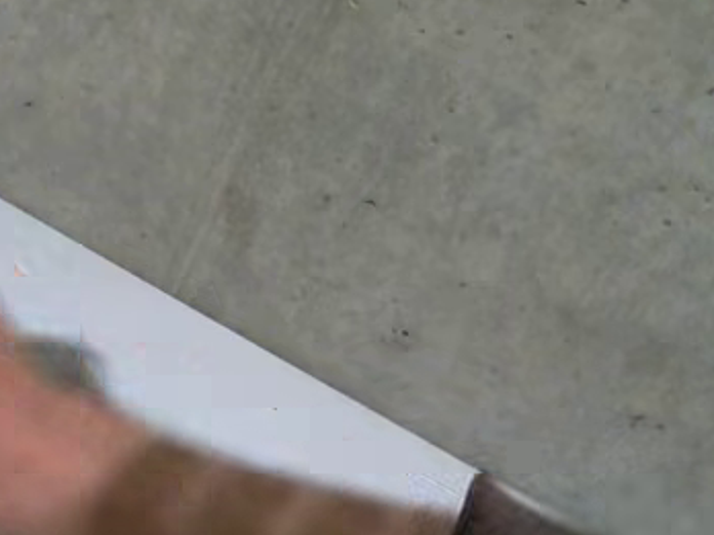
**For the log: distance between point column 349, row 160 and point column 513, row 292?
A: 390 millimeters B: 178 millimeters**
B

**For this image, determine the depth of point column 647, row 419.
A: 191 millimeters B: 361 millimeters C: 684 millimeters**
C

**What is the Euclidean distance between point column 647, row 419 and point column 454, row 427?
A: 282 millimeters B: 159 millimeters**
B

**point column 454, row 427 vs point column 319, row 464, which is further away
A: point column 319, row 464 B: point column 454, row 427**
B

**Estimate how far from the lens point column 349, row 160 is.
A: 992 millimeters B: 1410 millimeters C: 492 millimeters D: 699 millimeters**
D

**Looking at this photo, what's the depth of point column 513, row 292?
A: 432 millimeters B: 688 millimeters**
B

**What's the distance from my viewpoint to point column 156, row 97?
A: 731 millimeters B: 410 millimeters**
A

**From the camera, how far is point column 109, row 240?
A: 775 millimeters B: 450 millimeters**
A

